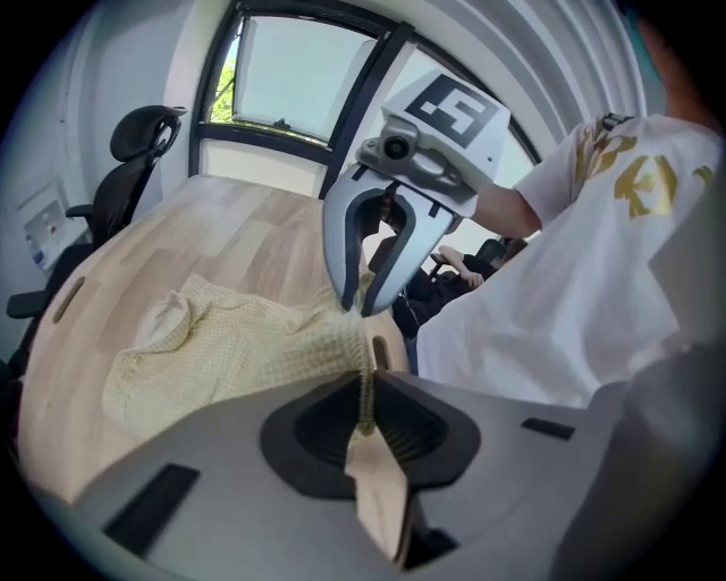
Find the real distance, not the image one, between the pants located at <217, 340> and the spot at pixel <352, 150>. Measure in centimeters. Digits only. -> 107.1
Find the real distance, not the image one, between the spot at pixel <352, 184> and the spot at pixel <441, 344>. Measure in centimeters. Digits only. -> 28.6
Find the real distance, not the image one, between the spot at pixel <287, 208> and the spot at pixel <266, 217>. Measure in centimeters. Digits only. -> 11.1
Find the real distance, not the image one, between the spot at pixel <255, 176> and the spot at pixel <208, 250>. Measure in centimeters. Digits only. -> 91.5
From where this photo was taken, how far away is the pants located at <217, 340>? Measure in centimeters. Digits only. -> 18.8
